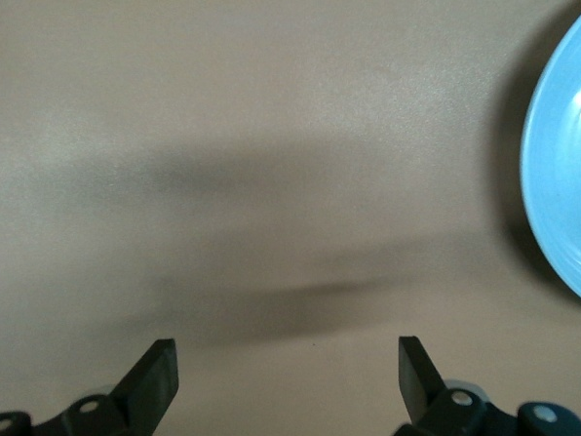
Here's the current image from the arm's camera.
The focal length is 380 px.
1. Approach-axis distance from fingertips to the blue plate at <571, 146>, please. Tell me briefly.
Around 46 millimeters to go.
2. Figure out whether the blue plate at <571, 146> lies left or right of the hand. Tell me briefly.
Going by the photo, right.
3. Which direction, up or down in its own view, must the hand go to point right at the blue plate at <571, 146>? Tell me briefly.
In the picture, up.
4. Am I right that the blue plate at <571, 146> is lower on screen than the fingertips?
No.
